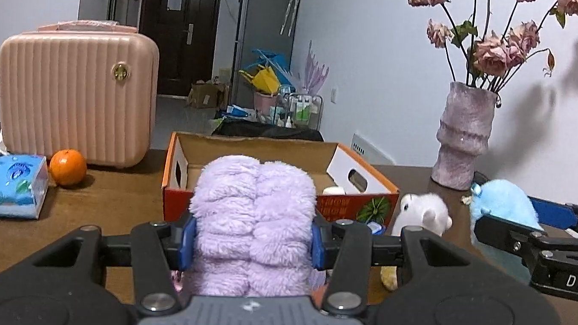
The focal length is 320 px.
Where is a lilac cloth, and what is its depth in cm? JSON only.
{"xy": [255, 211], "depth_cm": 12.4}
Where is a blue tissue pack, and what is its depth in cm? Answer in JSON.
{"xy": [4, 185], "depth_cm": 31.9}
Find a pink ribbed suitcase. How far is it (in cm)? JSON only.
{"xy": [78, 84], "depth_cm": 46.6}
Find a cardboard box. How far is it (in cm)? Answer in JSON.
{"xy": [371, 198], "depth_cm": 40.9}
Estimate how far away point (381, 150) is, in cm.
136.2
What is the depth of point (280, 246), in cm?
11.2
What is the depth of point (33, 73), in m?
0.44
